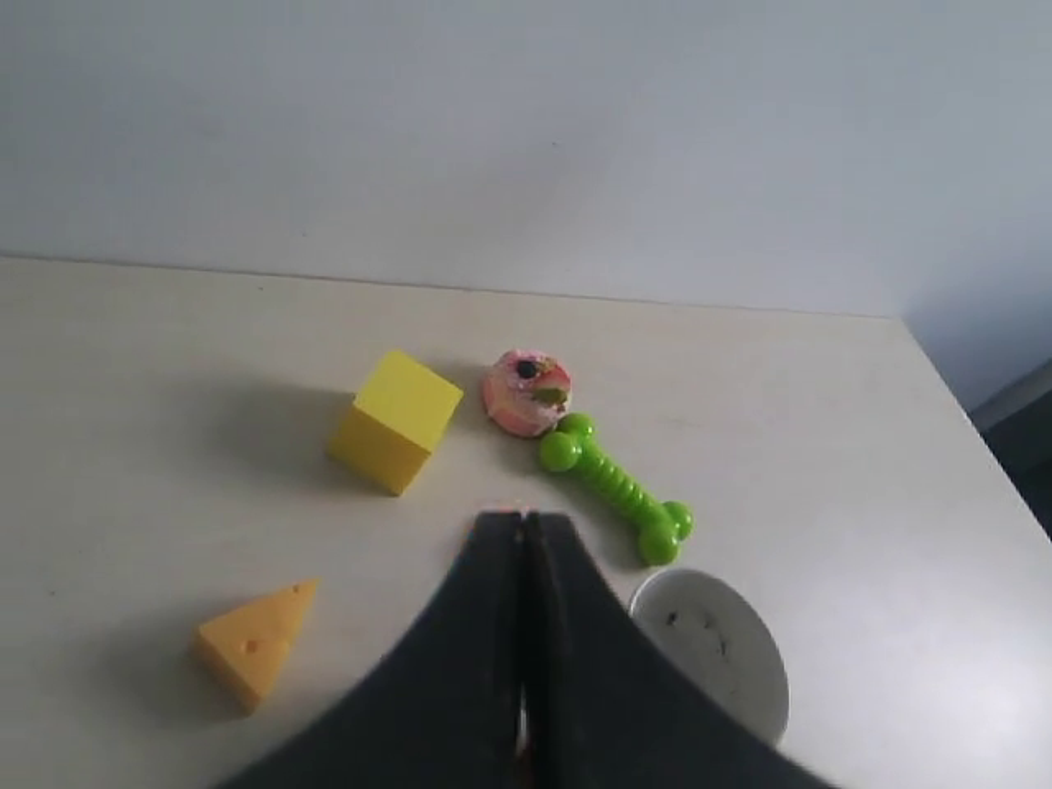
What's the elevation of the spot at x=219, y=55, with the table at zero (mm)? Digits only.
184
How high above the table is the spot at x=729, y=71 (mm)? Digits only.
260
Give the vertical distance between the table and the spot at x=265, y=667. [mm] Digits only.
34
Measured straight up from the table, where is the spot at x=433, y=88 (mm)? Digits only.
194
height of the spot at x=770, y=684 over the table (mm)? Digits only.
45
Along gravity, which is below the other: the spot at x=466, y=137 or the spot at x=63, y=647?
spot at x=63, y=647
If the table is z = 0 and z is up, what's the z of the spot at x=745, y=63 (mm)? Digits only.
269
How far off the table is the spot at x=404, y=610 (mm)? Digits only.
0
